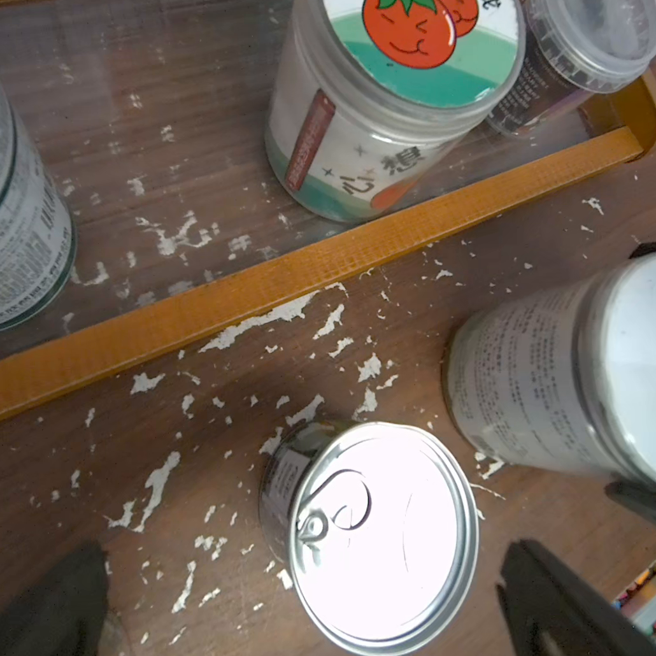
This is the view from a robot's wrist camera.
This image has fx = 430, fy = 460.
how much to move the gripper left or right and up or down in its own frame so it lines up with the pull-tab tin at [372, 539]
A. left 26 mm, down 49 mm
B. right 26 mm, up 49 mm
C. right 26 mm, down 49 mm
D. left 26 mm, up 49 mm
C
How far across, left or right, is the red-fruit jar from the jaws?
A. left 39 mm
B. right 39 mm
B
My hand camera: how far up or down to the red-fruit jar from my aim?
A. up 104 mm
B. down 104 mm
A
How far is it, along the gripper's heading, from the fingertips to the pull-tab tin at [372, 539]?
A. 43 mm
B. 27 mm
A
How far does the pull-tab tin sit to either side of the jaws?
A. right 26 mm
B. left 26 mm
A
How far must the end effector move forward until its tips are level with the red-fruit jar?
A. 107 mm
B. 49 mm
A
